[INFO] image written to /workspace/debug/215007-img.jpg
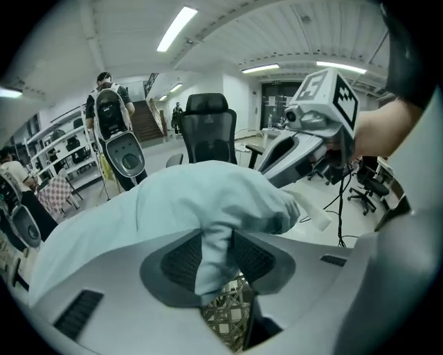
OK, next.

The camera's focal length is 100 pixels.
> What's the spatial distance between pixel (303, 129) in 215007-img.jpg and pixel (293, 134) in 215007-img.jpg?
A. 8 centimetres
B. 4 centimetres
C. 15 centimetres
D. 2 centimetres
D
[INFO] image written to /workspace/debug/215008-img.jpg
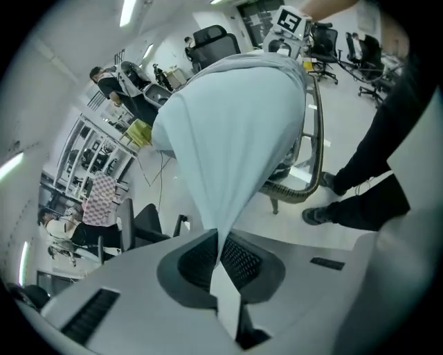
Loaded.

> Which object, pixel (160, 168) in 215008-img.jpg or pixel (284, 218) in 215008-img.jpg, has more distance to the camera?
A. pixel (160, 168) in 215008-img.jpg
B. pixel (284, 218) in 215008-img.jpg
A
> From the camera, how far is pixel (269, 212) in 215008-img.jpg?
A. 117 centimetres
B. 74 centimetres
B
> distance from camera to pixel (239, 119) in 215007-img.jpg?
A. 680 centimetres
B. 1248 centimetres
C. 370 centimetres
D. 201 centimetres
C
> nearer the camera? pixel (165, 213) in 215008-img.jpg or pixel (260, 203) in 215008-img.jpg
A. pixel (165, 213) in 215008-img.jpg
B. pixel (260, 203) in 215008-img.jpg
B
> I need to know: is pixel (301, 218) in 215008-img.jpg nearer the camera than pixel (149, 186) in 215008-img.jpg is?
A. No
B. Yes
B
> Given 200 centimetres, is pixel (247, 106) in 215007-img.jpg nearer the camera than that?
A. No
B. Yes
A
